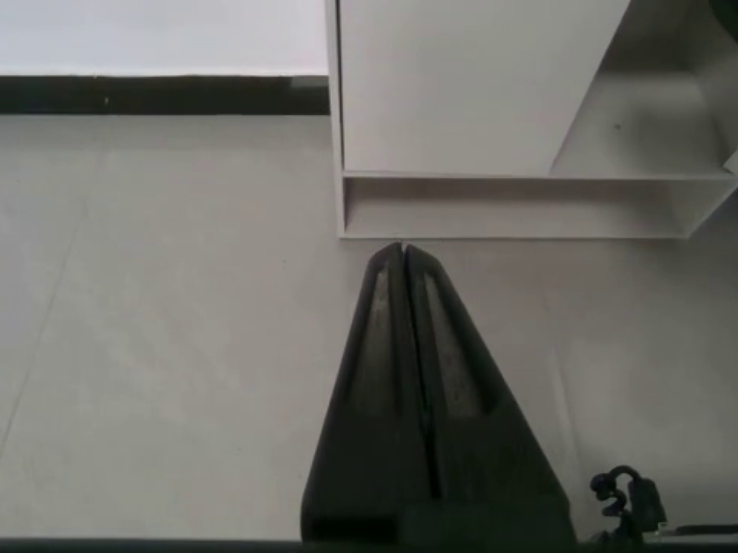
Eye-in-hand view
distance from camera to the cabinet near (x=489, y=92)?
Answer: 45.0 cm
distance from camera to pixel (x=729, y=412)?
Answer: 55.0 cm
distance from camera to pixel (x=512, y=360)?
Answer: 57.1 cm
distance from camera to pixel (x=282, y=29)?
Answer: 64.7 cm
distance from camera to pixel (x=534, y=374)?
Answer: 56.3 cm
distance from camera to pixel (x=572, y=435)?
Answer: 53.0 cm
